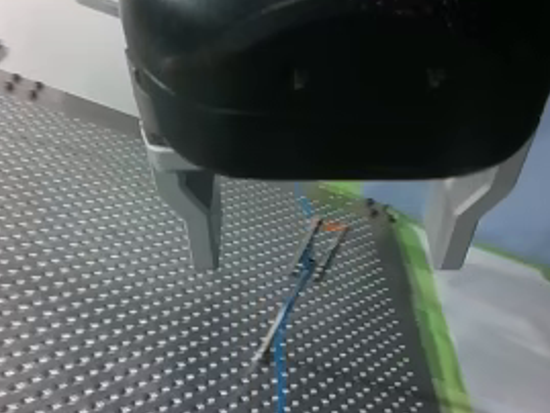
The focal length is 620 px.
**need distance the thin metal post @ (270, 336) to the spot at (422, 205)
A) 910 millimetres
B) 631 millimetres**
B) 631 millimetres

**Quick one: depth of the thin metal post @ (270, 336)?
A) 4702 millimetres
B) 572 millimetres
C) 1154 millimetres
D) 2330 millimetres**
B) 572 millimetres

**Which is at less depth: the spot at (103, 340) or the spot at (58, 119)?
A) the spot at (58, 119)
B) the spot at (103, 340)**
B) the spot at (103, 340)

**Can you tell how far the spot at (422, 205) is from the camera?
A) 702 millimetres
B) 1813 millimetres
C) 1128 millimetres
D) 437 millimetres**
C) 1128 millimetres

